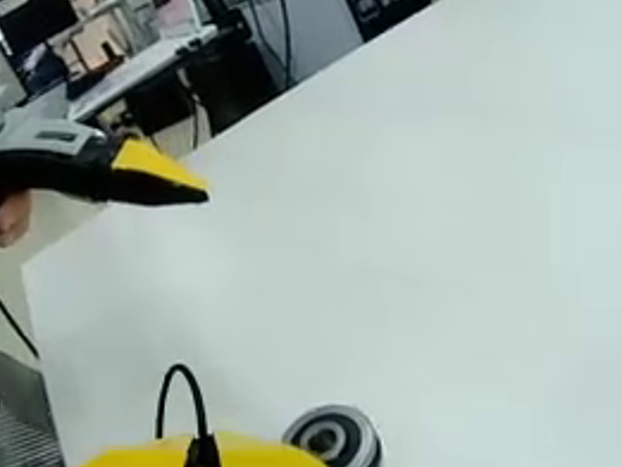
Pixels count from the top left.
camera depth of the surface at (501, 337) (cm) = 23.1
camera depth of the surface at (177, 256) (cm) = 41.4
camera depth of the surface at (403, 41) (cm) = 68.7
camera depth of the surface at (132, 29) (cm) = 368.7
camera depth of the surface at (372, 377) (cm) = 24.2
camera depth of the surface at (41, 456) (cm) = 27.5
